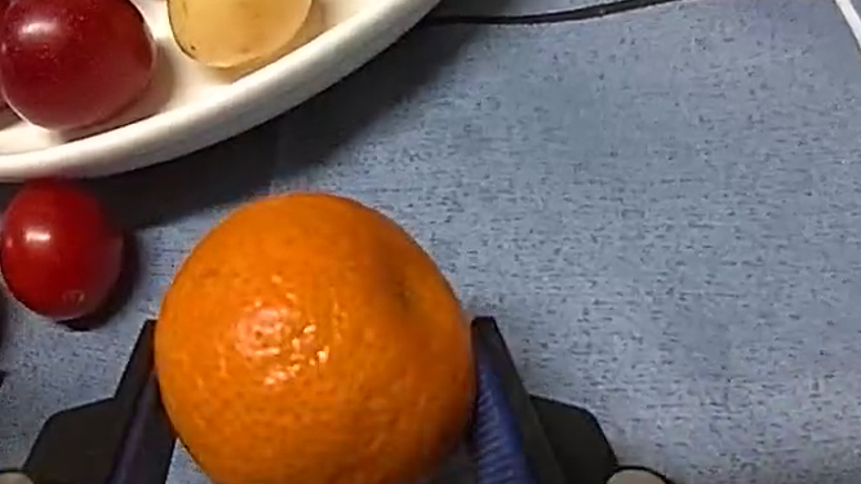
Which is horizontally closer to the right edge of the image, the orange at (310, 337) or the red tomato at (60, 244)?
the orange
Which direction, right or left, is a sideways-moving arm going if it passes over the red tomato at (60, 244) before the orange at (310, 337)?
right
